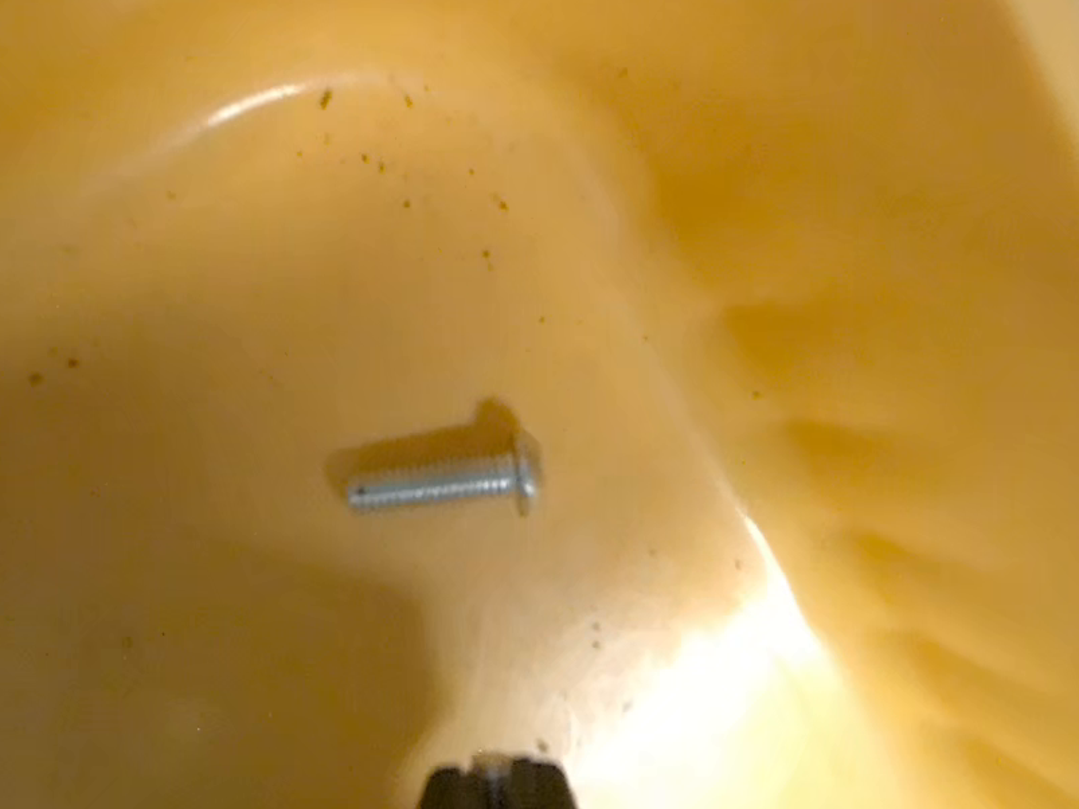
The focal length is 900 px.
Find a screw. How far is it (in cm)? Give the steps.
Location: (503, 475)
Edge pixels: (368, 474), (539, 474)
Apparent size = 539 - 368 = 171 px
Real size: about 2.1 cm
Distance = focal length * real size / apparent size = 900 * 2.1 / 171 = 11.1 cm
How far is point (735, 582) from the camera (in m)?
0.118
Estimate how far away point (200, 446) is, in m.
0.106
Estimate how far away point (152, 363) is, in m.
0.105
